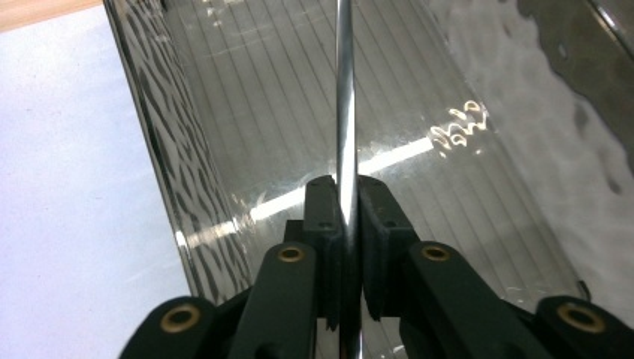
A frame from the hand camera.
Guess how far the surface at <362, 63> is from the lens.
About 0.187 m.

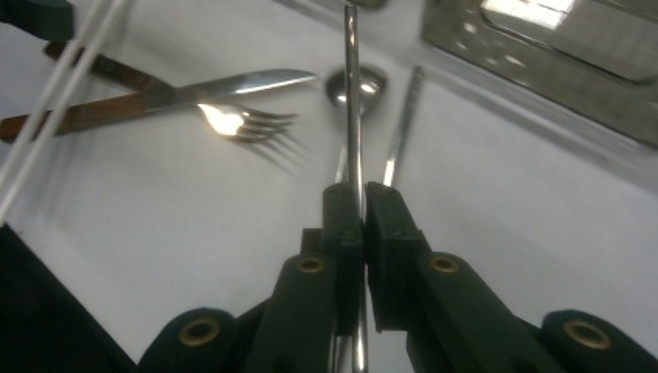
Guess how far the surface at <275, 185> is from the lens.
About 0.188 m.

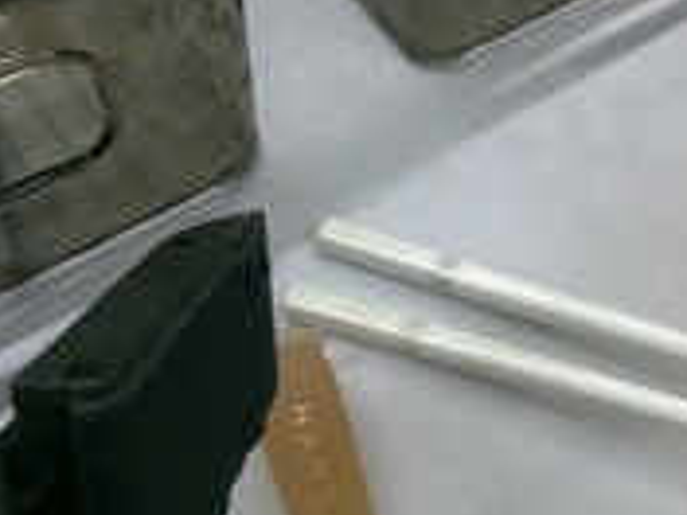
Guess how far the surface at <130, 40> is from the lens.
About 0.164 m.

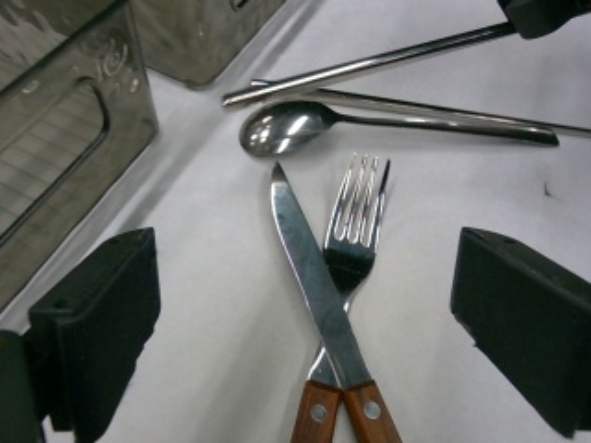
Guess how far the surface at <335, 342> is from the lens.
About 0.157 m.

